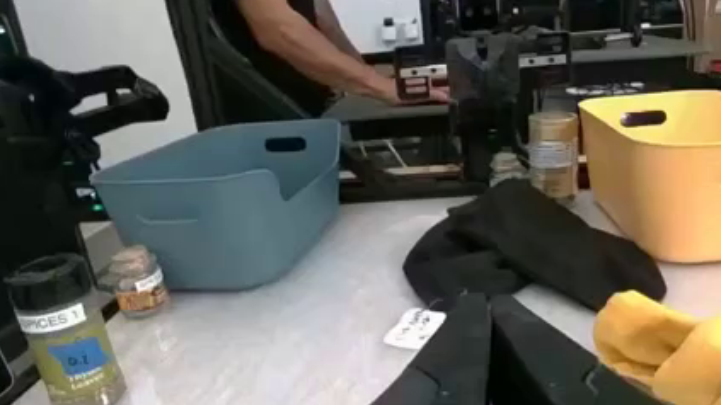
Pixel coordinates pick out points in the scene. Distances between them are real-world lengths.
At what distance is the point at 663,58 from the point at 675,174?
27.55 inches

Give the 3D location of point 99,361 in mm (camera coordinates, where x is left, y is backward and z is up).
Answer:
(174, -396, -108)

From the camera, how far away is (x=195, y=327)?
499 mm

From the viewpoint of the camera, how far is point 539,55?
555 millimetres

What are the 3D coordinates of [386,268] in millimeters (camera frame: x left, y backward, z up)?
(-28, -561, -66)

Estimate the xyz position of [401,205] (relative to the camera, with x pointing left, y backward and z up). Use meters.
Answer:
(-0.058, -0.754, -0.004)

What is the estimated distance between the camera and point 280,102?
2.606 ft

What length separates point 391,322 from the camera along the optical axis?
1.502 ft

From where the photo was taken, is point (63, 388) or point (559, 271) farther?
point (559, 271)

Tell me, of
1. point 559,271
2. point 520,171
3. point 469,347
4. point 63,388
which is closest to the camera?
point 469,347

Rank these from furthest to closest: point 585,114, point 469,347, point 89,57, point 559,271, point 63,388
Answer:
point 89,57, point 585,114, point 559,271, point 63,388, point 469,347

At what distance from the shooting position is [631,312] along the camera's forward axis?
0.32 m

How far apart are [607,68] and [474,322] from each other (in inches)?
43.57

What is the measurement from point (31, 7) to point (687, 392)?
326.6cm

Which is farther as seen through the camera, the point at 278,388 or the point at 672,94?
the point at 672,94

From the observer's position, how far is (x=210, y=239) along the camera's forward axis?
1.694 ft

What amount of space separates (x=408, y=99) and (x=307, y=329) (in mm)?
265

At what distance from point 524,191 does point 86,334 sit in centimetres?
38.9

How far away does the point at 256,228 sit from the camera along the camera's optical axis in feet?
1.67

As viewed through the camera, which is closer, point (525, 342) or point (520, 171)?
point (525, 342)

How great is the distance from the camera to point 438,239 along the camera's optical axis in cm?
51.3

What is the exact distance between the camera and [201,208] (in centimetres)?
50.4

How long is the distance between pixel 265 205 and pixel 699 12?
2454mm
